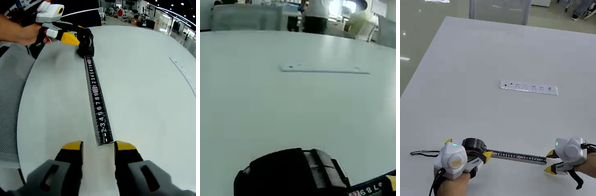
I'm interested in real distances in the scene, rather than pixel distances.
How far off is pixel (256, 144) from pixel (377, 7)? Answer: 619.4 cm
How far off is pixel (392, 137) from pixel (341, 84)? Answer: 17.9 cm
How far off is pixel (393, 117) from pixel (326, 145)? Answer: 17.0 cm
Tell me: pixel (256, 144) or pixel (341, 84), which is nearer the camera? Answer: pixel (256, 144)
Pick the nearer of pixel (377, 7) and pixel (326, 145). Answer: pixel (326, 145)
Taking pixel (392, 137) as the closer one, how much farther is pixel (290, 51)? Answer: 30.1 cm
Checking: how far is pixel (393, 117) from my camera right now? Answer: 29.7 cm
